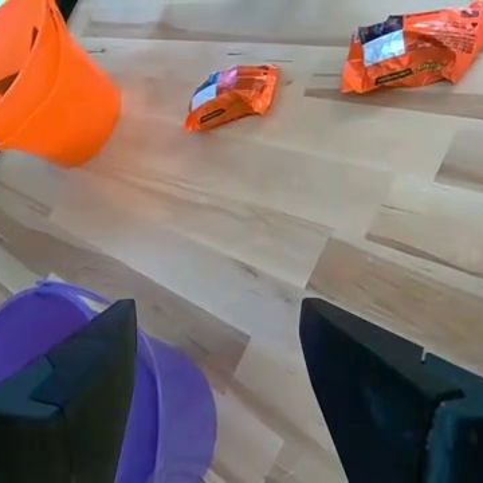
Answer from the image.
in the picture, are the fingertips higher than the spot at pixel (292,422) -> yes
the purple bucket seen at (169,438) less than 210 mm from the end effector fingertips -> yes
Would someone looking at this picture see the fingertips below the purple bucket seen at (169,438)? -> no
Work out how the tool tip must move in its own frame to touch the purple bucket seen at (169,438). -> left: 20 mm / down: 121 mm / forward: 84 mm
